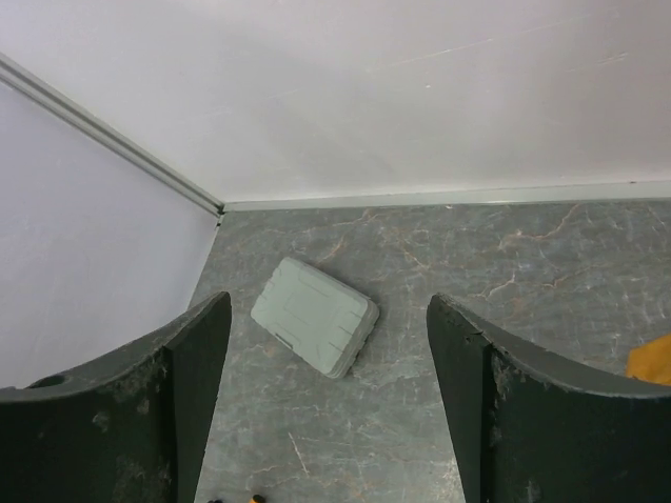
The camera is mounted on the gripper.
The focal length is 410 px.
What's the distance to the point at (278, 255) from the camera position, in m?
0.762 meters
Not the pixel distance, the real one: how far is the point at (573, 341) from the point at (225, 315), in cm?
43.2 centimeters
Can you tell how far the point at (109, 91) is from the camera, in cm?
64.2 centimeters
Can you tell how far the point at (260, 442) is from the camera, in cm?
61.3 centimeters
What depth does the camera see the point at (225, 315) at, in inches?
5.7 inches
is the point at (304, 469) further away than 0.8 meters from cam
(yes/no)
No
